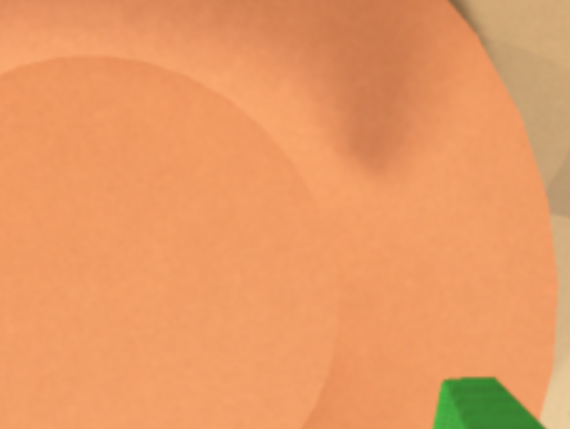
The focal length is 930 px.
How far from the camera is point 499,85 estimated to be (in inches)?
5.94

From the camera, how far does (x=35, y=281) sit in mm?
175

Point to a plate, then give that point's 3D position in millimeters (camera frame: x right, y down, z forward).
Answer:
[117,256], at (-31, 8, 172)

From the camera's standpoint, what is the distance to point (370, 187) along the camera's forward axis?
0.161m

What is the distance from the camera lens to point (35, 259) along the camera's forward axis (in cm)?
17.4

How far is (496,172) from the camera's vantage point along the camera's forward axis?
0.154 meters

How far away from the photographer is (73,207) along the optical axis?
0.172 metres

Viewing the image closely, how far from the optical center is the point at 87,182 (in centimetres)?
17.1

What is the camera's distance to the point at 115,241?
0.172 metres
